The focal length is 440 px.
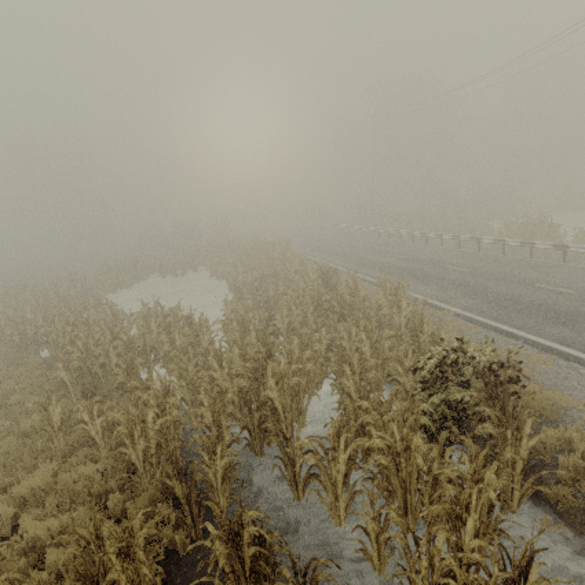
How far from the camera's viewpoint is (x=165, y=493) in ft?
20.4

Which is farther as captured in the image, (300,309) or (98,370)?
(300,309)

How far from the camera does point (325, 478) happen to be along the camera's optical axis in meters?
6.04

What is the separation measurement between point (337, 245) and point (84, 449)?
2915cm

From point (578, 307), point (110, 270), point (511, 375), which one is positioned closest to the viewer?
point (511, 375)

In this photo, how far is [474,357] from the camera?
7.23 meters

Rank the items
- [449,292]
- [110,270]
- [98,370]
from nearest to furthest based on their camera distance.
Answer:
1. [98,370]
2. [449,292]
3. [110,270]

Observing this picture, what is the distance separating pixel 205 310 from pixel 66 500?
17341 mm

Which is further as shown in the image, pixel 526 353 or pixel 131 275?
pixel 131 275

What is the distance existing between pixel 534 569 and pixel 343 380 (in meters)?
5.00

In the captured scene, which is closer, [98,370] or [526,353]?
[526,353]

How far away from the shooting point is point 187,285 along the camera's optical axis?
3364cm

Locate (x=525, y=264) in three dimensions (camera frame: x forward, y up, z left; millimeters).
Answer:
(19617, 1144, -10440)

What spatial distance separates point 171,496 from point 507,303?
39.8 ft

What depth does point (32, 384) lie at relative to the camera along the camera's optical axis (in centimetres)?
1301

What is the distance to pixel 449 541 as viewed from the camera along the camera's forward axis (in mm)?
4315
